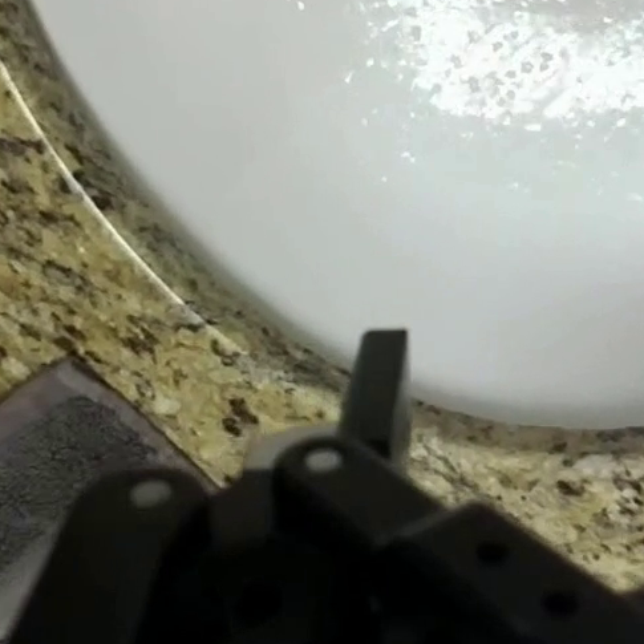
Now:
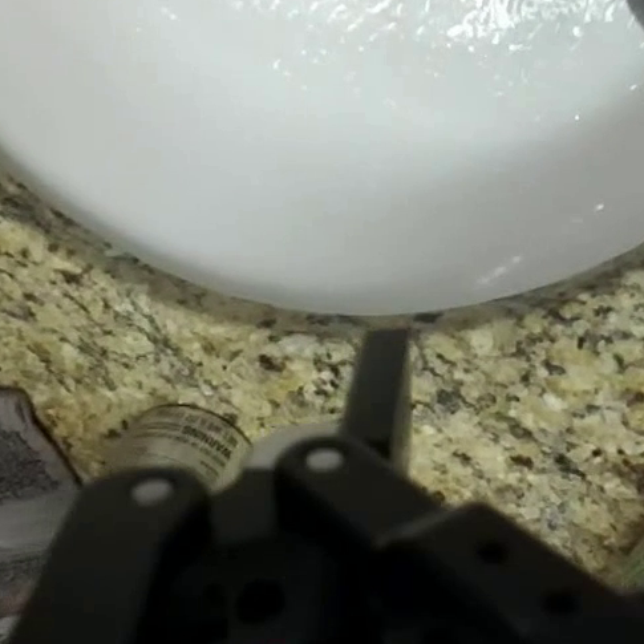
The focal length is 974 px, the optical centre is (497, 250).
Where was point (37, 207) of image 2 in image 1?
[324, 369]
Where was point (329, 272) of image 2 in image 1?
[612, 386]
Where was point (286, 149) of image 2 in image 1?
[543, 267]
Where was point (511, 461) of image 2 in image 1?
out of view
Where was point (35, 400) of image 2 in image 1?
hidden
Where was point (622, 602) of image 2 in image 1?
on the gripper
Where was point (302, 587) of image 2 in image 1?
on the gripper
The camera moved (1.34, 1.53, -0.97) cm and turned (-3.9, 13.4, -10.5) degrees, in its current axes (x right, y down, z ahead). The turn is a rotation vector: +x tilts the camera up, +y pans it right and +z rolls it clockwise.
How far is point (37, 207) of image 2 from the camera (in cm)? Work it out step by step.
Match in image 1: (324, 369)
Lens distortion: small
With the camera's turn undone = (324, 369) rotated by (3.9, -13.4, 10.5) degrees = (62, 251)
Parallax in y = 251 − 207 = 44 px
Pixels from centre = 251 − 250 = 1 px
Depth = (focal length × move down − pixels from centre × move ahead) ÷ parallax = (974 × 1.53 − 1 × (-0.97)) ÷ 44 = (1490.22 − (-0.97)) ÷ 44 = 1491.19 ÷ 44 = 33.9 cm
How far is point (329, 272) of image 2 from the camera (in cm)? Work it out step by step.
Match in image 1: (612, 386)
Lens distortion: small
With the camera's turn undone = (612, 386) rotated by (3.9, -13.4, 10.5) degrees = (364, 317)
Parallax in y = 317 − 272 = 45 px
Pixels from centre = 317 − 250 = 67 px
Depth = (focal length × move down − pixels from centre × move ahead) ÷ parallax = (974 × 1.53 − 67 × (-0.97)) ÷ 45 = (1490.22 − (-64.99)) ÷ 45 = 1555.21 ÷ 45 = 34.6 cm
